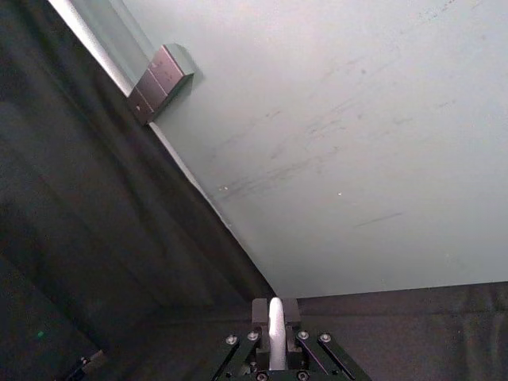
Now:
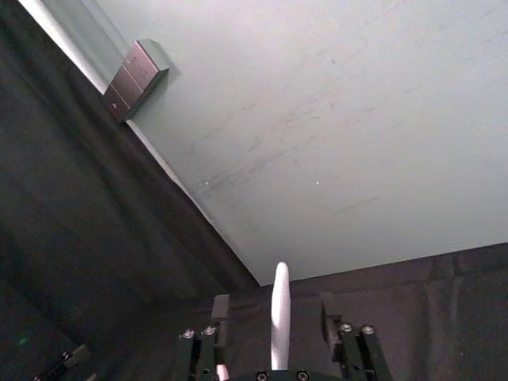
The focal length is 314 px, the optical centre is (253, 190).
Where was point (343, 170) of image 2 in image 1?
[367, 182]
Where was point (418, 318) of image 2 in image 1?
[453, 354]
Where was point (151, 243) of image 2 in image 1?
[168, 245]
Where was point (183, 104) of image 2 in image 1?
[206, 109]
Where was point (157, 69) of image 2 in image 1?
[182, 74]
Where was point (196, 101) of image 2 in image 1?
[219, 107]
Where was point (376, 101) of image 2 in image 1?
[407, 113]
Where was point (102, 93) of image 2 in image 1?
[127, 95]
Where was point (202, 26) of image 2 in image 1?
[229, 32]
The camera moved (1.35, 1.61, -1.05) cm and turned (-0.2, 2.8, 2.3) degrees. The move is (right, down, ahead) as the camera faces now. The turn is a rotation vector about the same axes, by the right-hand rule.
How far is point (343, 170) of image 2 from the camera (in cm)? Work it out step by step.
In image 1: (367, 182)
Lens distortion: small
Corrected for the turn = (367, 182) rotated by (0.2, -2.8, -2.3) degrees = (350, 177)
Disparity in x = 350 - 343 = 7 px, too small to triangulate
Depth by eye ≈ 70.6 cm
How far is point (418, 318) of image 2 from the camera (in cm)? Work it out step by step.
In image 1: (453, 354)
Lens distortion: small
Corrected for the turn = (453, 354) rotated by (0.2, -2.8, -2.3) degrees = (438, 340)
Disparity in y = 340 - 318 = 22 px
Pixels from centre = 340 - 190 = 150 px
Depth = (focal length · move down - pixels from centre · move ahead) / disparity = (314 · 1.61 - 150 · (-1.05)) / 22 = (505.54 - (-157.5)) / 22 = 663.04 / 22 = 30.1 cm
